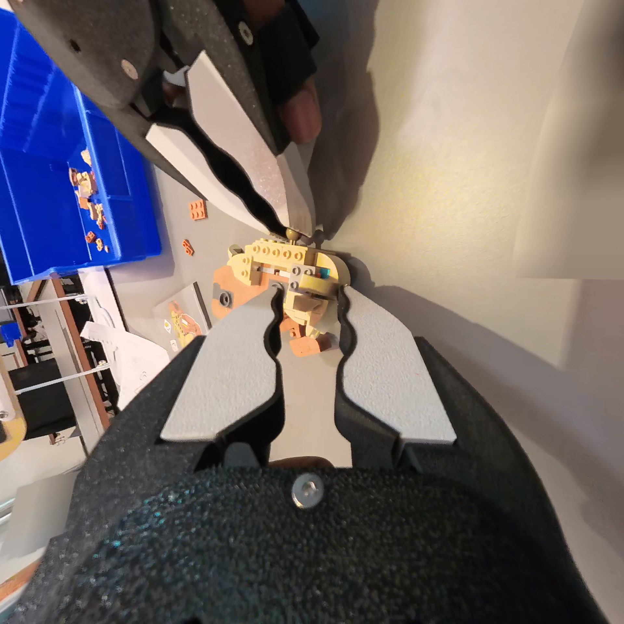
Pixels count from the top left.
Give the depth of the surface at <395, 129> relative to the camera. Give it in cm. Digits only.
13.9

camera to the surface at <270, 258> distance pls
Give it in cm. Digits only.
16.1

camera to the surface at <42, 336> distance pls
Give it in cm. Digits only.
322.5

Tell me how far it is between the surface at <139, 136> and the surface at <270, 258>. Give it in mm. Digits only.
90

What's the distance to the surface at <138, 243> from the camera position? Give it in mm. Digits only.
284

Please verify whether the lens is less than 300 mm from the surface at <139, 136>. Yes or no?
Yes.

